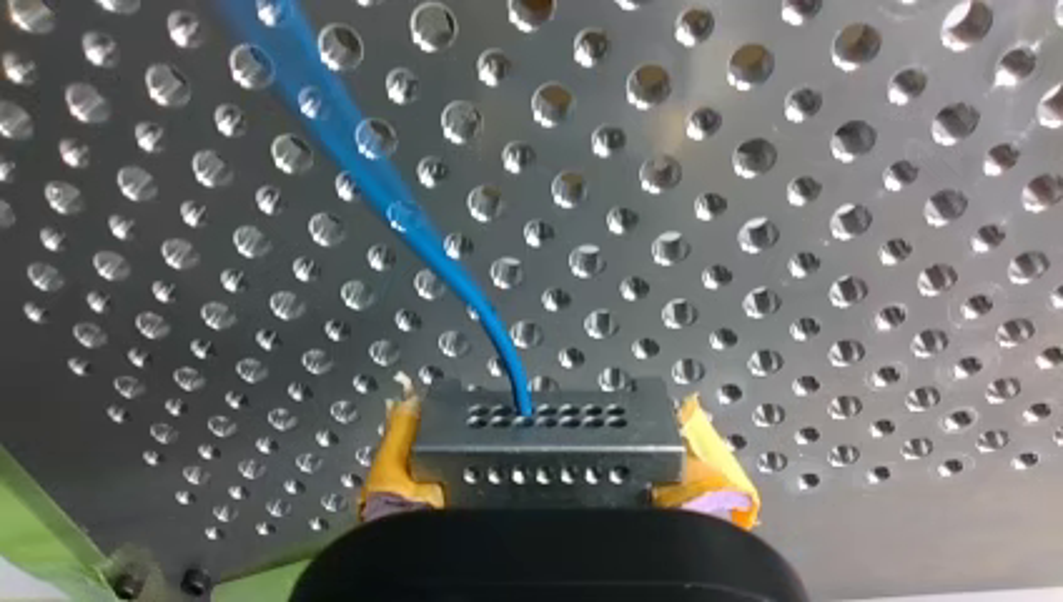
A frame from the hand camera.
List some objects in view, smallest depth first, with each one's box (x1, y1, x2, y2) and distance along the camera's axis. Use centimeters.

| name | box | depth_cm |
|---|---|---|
| blue cable | [213, 0, 532, 416] | 15.5 |
| perforated metal plate | [0, 0, 1063, 597] | 17.4 |

